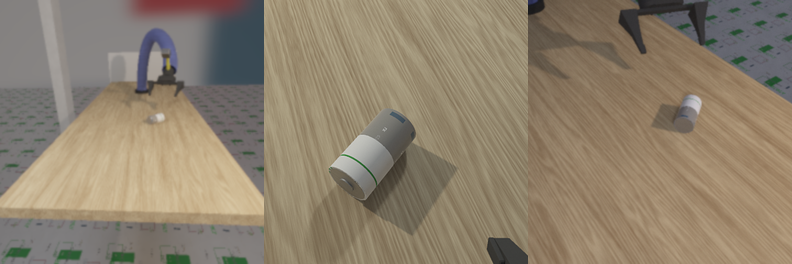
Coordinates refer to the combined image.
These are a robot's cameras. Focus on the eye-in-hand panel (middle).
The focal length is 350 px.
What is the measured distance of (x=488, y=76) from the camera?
32.1 centimetres

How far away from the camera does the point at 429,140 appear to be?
0.915 feet

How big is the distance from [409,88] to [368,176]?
0.109 metres

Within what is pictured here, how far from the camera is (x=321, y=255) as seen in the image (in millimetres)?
225

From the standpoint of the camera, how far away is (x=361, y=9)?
0.366m

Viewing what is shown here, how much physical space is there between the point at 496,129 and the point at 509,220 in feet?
0.252

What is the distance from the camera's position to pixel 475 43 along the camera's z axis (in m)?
0.345

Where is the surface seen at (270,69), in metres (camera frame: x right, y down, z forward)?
(-0.114, -0.057, 0.313)

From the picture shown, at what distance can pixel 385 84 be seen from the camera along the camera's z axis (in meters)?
0.309

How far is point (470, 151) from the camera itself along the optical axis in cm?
27.6

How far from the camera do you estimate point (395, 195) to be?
251 mm

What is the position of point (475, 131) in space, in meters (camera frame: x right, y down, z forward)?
(0.064, -0.001, 0.287)

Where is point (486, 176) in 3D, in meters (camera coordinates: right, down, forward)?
(0.067, 0.033, 0.264)

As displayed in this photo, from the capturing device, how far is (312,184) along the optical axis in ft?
0.828
